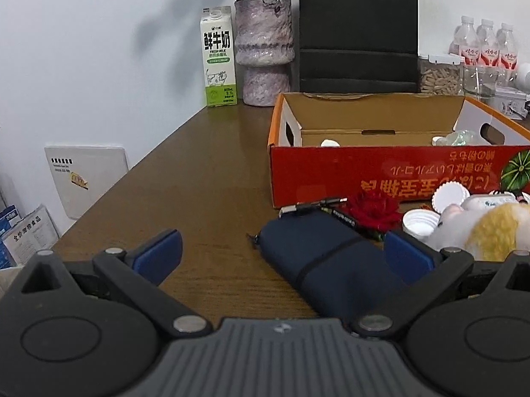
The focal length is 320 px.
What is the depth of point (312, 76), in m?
0.668
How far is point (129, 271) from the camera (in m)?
0.079
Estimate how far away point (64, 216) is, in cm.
113.7
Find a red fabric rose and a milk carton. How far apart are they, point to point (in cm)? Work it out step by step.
Red fabric rose: pixel (374, 209), depth ≈ 26.9 cm
Milk carton: pixel (216, 21), depth ≈ 66.2 cm
Offset in the image plane ≈ 41.8 cm
Depth offset = 66.2 - 26.9 = 39.3 cm
Total distance = √(offset in the image plane² + depth offset²) = √(41.8² + 39.3²) = 57.4 cm
